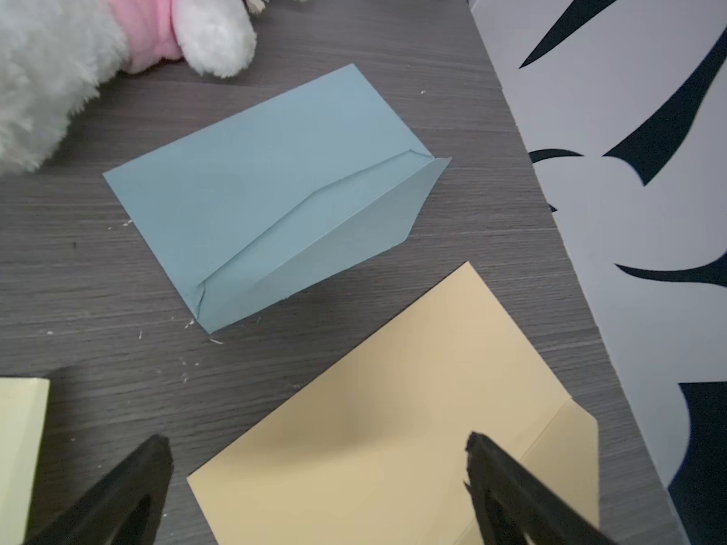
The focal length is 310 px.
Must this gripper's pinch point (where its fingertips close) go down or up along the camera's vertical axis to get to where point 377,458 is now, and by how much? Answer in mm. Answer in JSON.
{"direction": "down", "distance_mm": 46}

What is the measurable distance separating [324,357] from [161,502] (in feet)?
0.38

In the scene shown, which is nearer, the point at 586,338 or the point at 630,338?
the point at 586,338

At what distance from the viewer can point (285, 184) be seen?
8.29 inches

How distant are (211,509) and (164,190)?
6.69 inches

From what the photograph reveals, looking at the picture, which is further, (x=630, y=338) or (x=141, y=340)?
(x=630, y=338)

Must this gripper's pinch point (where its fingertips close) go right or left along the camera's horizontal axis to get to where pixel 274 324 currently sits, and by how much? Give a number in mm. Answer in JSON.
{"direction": "left", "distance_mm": 43}

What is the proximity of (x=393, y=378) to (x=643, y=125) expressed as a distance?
29.8 cm

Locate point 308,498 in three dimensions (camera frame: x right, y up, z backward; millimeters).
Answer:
(-29, -110, -155)

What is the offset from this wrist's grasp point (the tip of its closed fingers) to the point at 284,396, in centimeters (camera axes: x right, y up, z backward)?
(-3.4, -1.4, -7.4)

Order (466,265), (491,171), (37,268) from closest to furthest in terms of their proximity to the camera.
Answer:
(37,268) < (466,265) < (491,171)

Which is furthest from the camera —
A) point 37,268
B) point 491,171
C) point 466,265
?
point 491,171

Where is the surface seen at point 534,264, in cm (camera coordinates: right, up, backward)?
(13.5, 0.6, -26.5)

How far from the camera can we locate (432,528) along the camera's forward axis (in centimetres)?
17.0

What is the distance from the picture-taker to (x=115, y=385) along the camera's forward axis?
0.14 m

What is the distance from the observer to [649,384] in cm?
29.3

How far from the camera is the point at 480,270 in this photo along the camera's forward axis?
243 mm

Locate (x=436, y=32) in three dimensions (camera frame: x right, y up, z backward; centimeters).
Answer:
(7.6, 24.1, -34.3)

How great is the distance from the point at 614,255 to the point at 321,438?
311 mm

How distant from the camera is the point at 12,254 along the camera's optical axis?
0.14 meters

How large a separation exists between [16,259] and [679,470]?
1.570 ft

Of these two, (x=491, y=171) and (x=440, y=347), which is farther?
(x=491, y=171)

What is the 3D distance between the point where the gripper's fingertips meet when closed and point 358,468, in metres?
0.09

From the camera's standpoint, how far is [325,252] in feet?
0.67

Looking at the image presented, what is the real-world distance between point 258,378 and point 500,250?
0.663 ft

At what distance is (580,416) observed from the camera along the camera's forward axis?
22.5 centimetres

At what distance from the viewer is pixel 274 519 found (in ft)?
0.48
